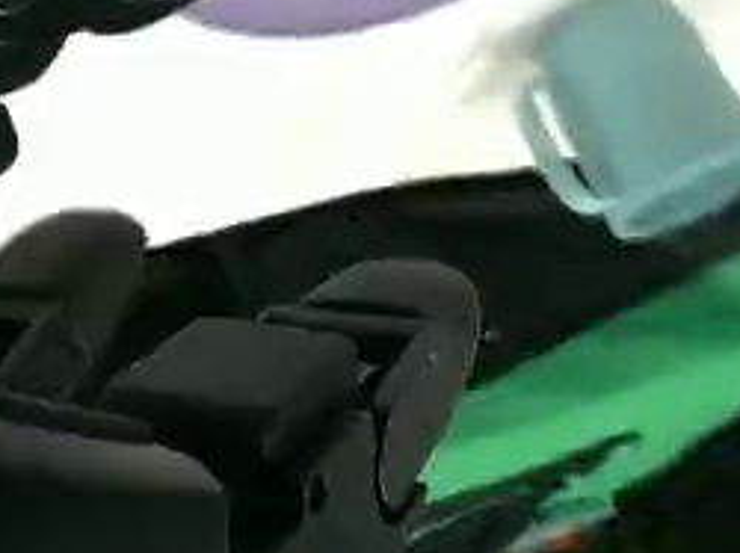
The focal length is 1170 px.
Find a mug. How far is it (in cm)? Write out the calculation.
Pixel: (626, 93)
Endpoints: (543, 176), (715, 61)
Span in the image = sqrt((715 - 543)**2 + (176 - 61)**2) = 207 px
Real span ~ 9.2 cm
Depth = focal length * real span / span in the image = 1170 * 9.2 / 207 = 52.0 cm
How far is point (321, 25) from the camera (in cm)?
39.4
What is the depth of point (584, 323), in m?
1.067
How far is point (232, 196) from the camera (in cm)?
55.9
